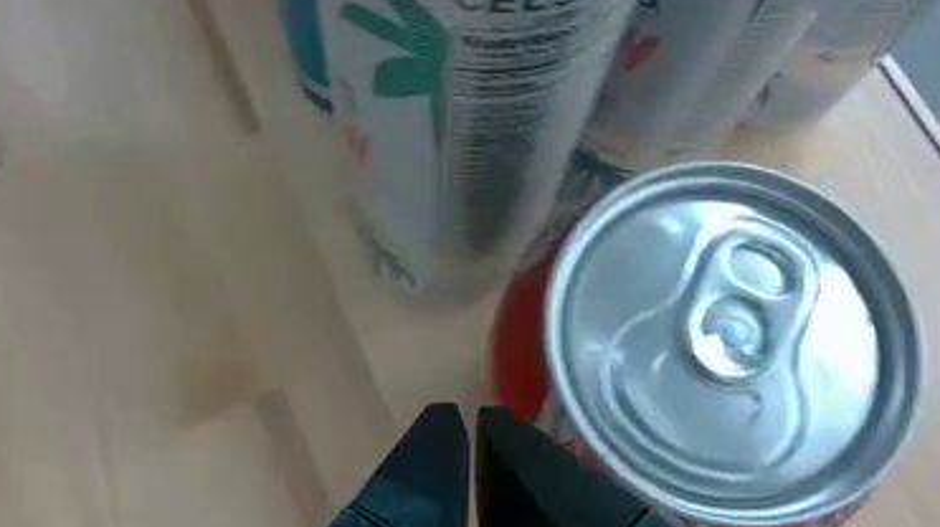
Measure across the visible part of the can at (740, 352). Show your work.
Physical size ≈ 5.5 cm
Opposite edges: (570, 235), (893, 459)
Size in the image = sqrt((893 - 570)^2 + (459 - 235)^2) = 393 px
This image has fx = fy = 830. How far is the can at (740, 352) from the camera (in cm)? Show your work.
Distance from the camera = focal length * physical size / size in the image = 830 * 5.5 / 393 = 11.6 cm
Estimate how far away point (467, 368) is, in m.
0.242
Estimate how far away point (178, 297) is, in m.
0.295
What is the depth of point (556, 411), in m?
0.118
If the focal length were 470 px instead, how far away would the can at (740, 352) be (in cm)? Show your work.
Distance from the camera = focal length * physical size / size in the image = 470 * 5.5 / 393 = 6.6 cm
